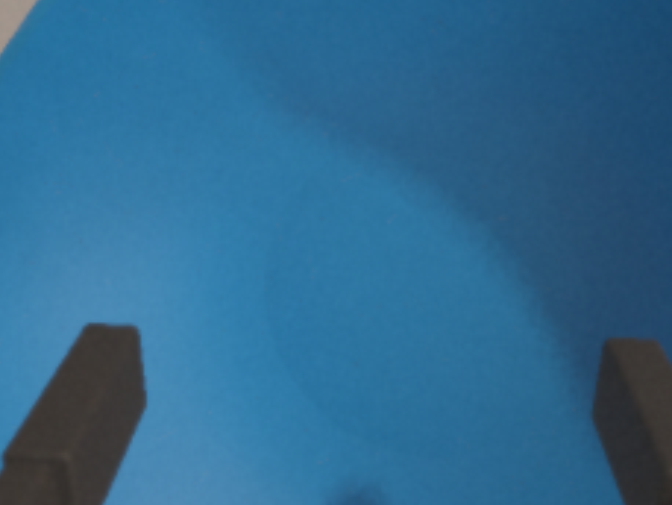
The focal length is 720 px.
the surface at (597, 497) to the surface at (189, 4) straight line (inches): 5.3
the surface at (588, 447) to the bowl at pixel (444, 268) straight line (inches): 2.0
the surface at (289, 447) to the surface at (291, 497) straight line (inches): 0.4
